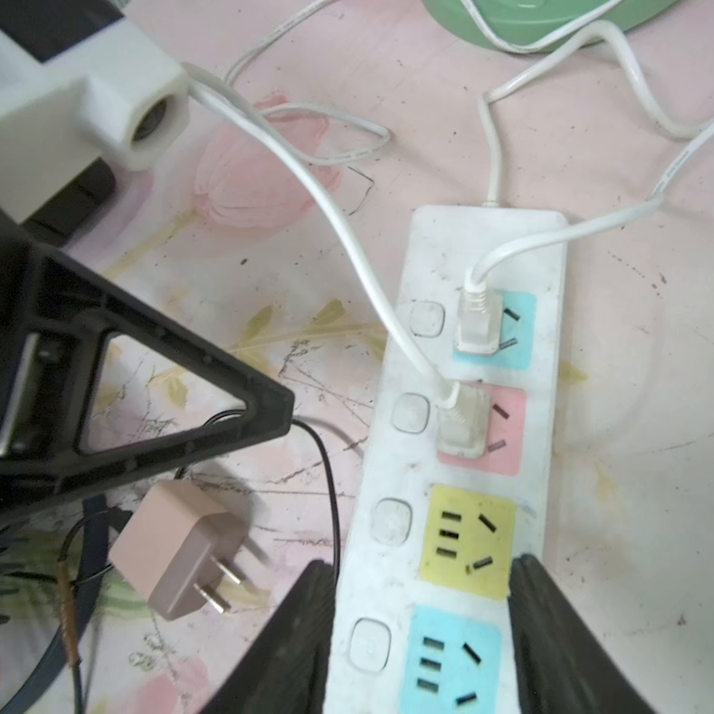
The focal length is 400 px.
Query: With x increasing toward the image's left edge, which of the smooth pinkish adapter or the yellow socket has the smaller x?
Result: The yellow socket
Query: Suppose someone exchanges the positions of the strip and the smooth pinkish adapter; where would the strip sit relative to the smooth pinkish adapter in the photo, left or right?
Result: Left
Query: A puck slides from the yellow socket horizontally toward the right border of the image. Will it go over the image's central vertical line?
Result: No
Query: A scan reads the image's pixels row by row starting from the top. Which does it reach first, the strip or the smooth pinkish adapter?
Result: The strip
